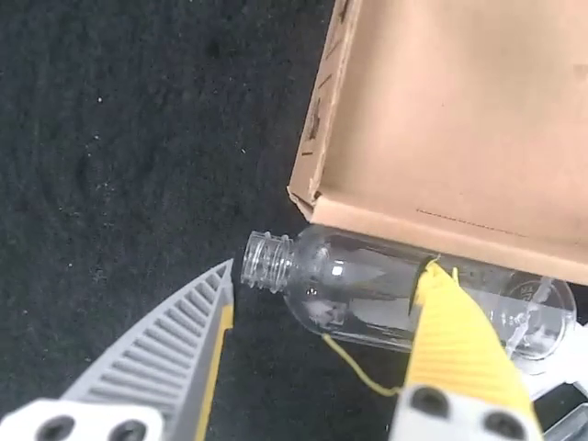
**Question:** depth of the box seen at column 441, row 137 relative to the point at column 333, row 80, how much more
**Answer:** Around 0.044 metres.

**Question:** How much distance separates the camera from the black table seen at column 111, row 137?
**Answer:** Around 0.151 metres.

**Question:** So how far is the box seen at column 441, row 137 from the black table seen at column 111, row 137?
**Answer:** Around 0.123 metres.

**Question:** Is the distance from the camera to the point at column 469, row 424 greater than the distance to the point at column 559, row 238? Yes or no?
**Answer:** No.

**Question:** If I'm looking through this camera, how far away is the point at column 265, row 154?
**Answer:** Around 0.157 metres.

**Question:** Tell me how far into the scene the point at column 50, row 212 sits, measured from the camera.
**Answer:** Around 0.152 metres.

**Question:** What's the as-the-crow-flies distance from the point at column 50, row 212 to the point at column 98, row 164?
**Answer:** Around 0.025 metres.

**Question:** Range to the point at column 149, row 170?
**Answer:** Around 0.153 metres.

